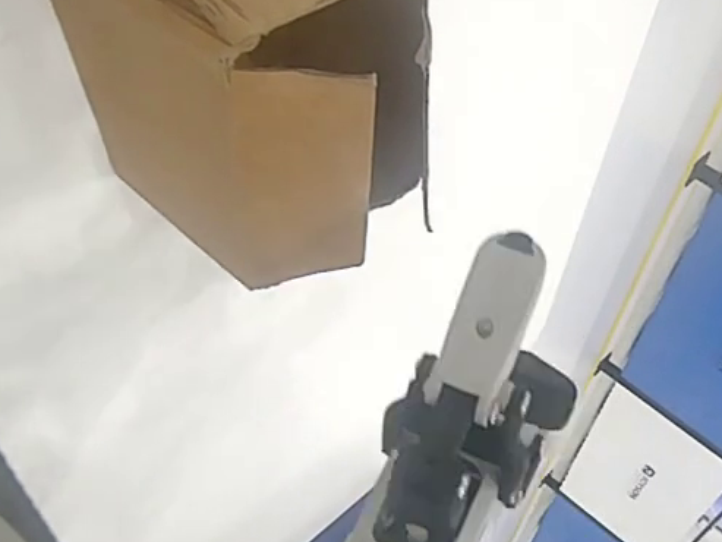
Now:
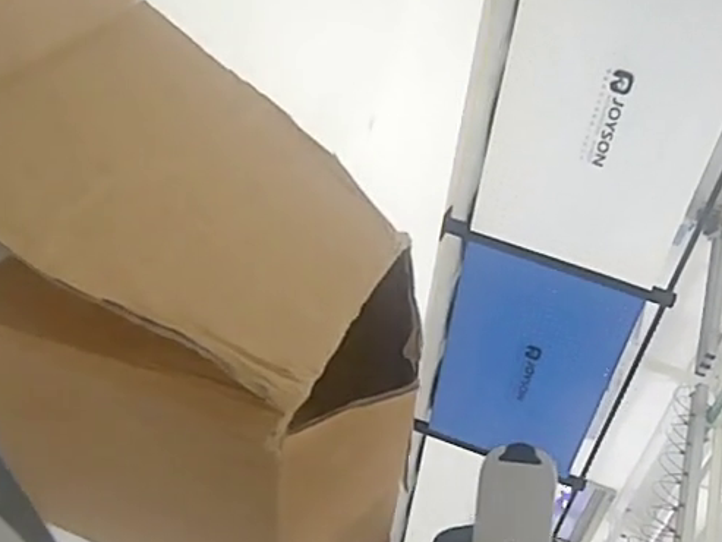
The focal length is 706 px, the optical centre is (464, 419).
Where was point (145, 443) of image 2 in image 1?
[156, 77]
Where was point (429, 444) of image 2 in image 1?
[617, 392]
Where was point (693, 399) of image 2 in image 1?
out of view
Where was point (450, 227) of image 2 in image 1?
[701, 174]
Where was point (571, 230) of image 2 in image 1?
out of view
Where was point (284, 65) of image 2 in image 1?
out of view
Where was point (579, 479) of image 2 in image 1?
out of view
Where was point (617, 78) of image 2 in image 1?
out of view
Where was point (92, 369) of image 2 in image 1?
out of view
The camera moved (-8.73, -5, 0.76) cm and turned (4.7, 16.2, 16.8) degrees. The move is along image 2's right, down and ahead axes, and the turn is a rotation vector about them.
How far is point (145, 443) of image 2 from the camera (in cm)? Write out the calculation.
Match in image 1: (156, 77)
Lens distortion: too large to triangulate
Depth by eye ≈ 15.7 cm
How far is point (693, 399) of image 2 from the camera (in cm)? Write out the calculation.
Match in image 1: out of view, so can't triangulate
Depth by eye ≈ 644.7 cm
